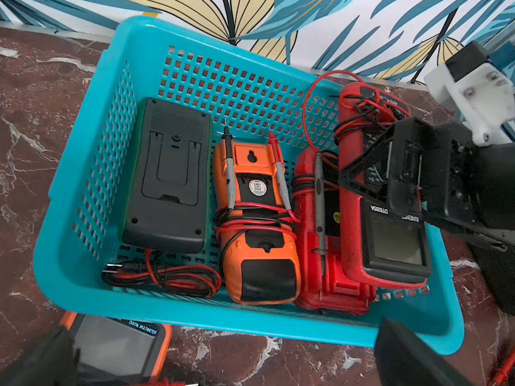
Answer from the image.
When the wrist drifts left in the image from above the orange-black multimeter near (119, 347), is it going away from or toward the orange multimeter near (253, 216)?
Away from
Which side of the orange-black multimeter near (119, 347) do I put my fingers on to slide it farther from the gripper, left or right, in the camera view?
Right
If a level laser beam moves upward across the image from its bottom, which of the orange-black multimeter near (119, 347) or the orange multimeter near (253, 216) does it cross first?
The orange-black multimeter
